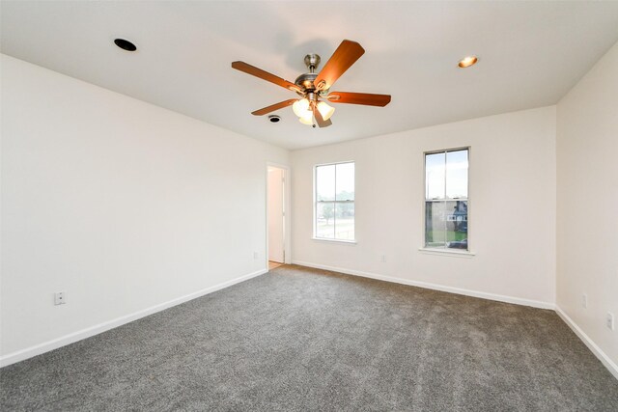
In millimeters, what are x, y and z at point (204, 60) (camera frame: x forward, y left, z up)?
(2066, 903, 1256)

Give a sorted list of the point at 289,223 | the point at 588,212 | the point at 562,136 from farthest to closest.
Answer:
1. the point at 289,223
2. the point at 562,136
3. the point at 588,212

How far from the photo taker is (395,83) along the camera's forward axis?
7.93 feet

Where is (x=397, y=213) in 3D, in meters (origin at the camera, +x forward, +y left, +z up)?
(4.04, -1.49, -0.13)

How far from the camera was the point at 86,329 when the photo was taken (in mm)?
2393

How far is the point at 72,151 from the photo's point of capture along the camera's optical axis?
7.67 ft

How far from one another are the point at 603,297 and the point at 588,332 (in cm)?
48

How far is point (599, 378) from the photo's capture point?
181 centimetres

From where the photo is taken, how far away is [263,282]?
408cm

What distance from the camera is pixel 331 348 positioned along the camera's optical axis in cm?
220

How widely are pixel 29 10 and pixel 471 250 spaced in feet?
16.3

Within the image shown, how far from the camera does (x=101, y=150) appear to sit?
253 centimetres

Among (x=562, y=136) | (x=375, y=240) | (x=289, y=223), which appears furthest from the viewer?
(x=289, y=223)

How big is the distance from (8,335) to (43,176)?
1358mm

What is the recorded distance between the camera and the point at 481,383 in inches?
69.3

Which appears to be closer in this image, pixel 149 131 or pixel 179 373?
pixel 179 373

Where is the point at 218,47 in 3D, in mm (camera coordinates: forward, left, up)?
(1900, 715, 1255)

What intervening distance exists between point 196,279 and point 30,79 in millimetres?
2681

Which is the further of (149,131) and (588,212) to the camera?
(149,131)

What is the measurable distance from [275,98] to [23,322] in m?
3.10

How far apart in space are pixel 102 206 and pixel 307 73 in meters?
2.49

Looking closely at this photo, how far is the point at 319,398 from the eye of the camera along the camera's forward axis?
64.5 inches

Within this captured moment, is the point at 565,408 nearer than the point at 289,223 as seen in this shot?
Yes
